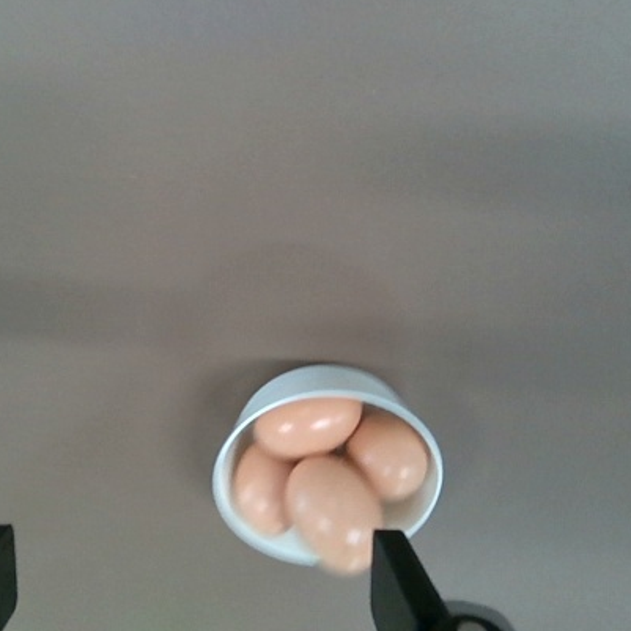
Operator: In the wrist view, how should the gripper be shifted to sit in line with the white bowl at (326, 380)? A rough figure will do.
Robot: The gripper is lined up with the white bowl once it moves 2 inches to the right and 0 inches up.
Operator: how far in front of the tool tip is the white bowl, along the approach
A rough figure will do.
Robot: The fingertips would draw level with the white bowl after a forward move of 6 inches.
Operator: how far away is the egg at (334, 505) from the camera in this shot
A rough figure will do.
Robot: The egg at (334, 505) sits 12 inches from the camera.
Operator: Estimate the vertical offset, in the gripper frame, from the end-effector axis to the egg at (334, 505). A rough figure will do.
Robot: For the arm to point straight at the egg at (334, 505), its up/down shift in the end effector's frame is 2 inches down.
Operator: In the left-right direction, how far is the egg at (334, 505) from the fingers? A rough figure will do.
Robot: Compared with the fingertips, the egg at (334, 505) sits off to the side by 2 inches to the right.
